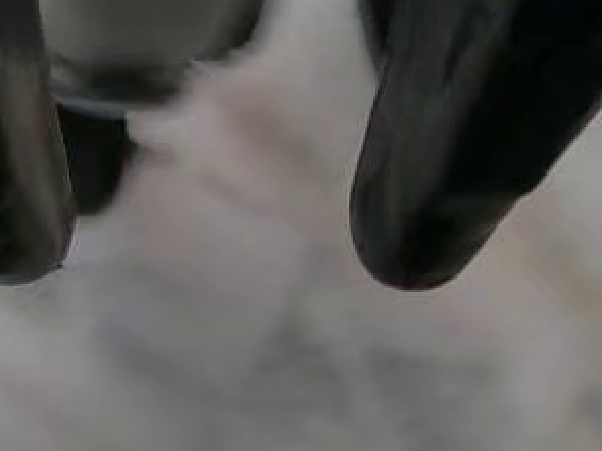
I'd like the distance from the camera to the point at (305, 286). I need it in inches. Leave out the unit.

25.5

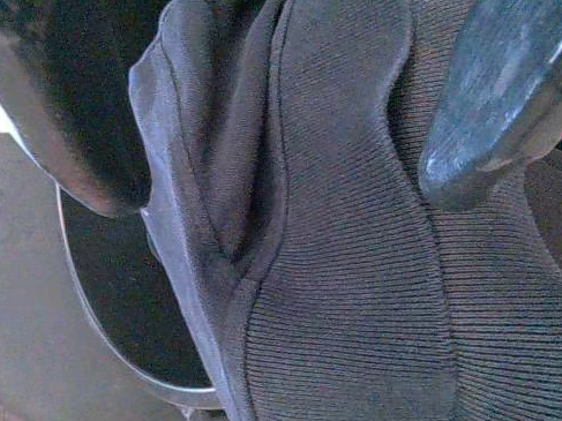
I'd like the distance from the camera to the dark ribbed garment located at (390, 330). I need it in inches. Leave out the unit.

4.0

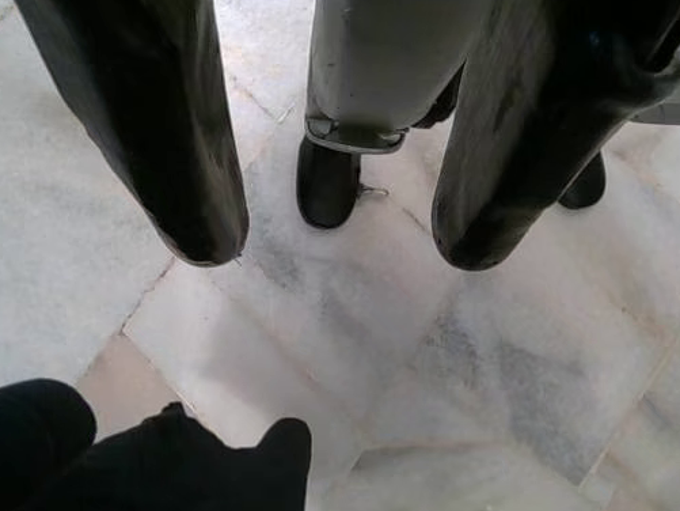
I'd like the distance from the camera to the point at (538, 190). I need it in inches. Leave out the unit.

2.9

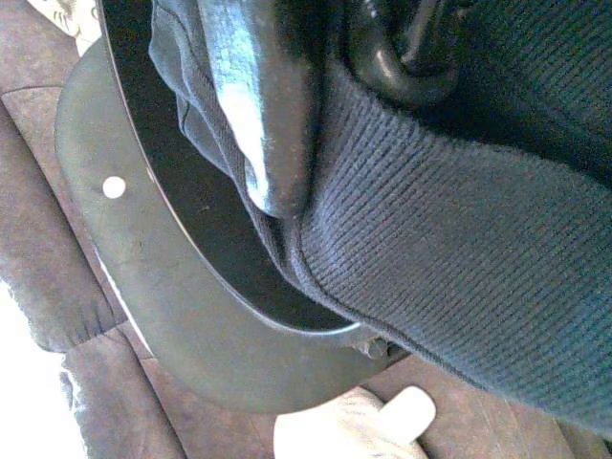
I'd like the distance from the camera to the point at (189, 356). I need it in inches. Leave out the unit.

13.6

